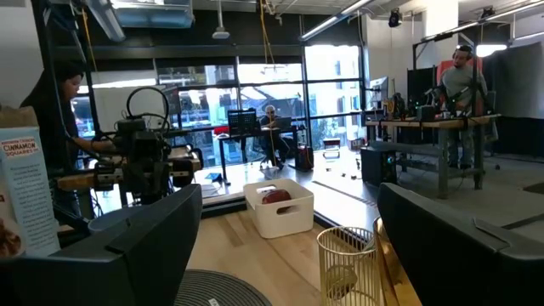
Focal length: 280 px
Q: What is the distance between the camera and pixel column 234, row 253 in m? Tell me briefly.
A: Estimated at 0.53 m.
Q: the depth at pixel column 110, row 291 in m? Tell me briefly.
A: Its depth is about 0.05 m.
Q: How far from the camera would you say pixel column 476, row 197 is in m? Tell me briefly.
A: That's 3.07 m.
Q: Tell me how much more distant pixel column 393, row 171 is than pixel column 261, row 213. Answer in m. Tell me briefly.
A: Pixel column 393, row 171 sits 3.27 m further back.
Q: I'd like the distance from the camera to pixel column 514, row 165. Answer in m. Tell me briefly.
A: That's 4.16 m.
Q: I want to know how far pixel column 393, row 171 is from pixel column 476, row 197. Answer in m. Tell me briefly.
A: Approximately 1.01 m.
